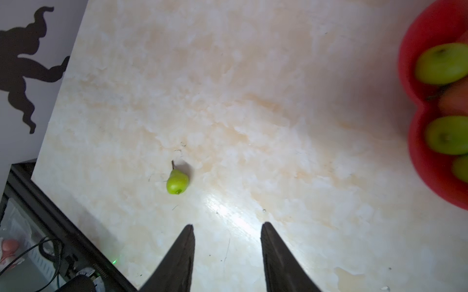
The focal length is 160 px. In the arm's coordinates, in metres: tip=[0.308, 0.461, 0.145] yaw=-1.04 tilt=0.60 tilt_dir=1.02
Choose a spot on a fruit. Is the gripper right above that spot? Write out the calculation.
Fruit: at (178, 180)
Going straight down, the gripper lands at: (256, 185)
Offset right in the picture ≈ -0.102 m
Offset up in the picture ≈ 0.006 m
Picture right, in the arm's axes = (cos(yaw), sin(yaw)) = (cos(-1.04), sin(-1.04)) = (0.506, -0.862)
Picture up, in the arm's axes = (-sin(yaw), cos(yaw)) = (0.862, 0.506)
Move = offset right × picture right + offset up × picture up = -0.102 × (0.506, -0.862) + 0.006 × (0.862, 0.506) = (-0.046, 0.091) m
Target = tip + move = (0.308, 0.461) + (-0.046, 0.091) = (0.262, 0.552) m
Length of the move = √((-0.046)² + 0.091²) = 0.102 m
Lined up (within 0.02 m)? 0.102 ≥ 0.02, so no
